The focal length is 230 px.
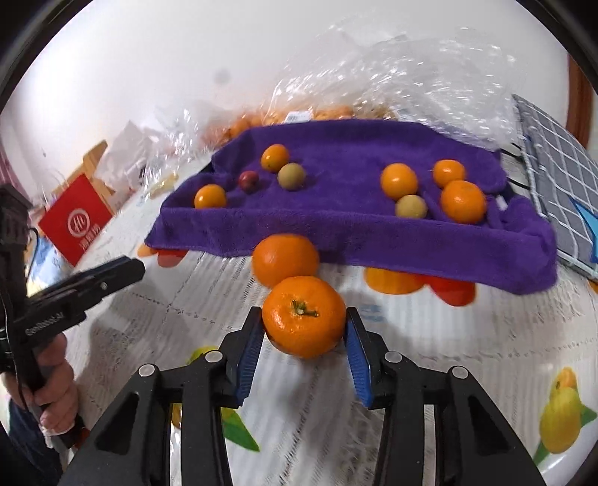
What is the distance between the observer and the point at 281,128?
0.979 ft

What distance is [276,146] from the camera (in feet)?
0.810

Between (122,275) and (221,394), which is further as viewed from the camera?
(122,275)

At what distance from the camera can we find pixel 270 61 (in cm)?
35.5

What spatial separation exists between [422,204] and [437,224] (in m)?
0.040

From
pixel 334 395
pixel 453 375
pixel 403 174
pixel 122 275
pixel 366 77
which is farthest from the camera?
pixel 366 77

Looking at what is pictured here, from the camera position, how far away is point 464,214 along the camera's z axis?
14.3 cm

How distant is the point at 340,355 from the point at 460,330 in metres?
0.075

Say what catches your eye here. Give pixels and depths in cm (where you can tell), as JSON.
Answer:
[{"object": "mandarin", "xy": [304, 316], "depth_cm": 10.0}, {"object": "purple towel", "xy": [348, 221], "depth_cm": 13.8}, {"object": "red box", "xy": [75, 222]}]

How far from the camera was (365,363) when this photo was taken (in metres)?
0.075

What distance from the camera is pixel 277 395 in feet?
0.356

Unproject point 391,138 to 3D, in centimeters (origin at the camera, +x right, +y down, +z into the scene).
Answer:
(11.3, -15.1, 25.5)

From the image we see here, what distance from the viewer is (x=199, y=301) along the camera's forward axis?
0.529ft

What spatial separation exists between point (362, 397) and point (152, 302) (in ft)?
0.599

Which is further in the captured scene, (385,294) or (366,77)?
(366,77)

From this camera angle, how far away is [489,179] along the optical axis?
0.527 feet

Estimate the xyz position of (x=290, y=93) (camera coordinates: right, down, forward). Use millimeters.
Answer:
(-23, -298, 349)

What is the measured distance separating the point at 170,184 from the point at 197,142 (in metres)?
0.084
